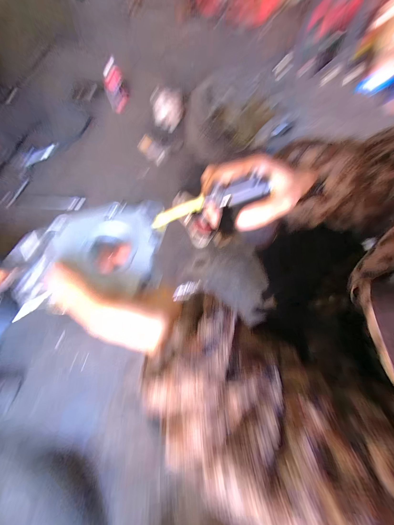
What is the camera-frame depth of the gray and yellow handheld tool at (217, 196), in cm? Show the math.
Edge pixels: (153, 219), (269, 182)
Actual size across the view ≈ 14.1 cm
Size in pixels = √((269 − 153)² + (219 − 182)²) = 122 px
Focal length ≈ 180 px
Distance from the camera = focal length × actual size / size in pixels = 180 × 14.1 / 122 = 20.8 cm
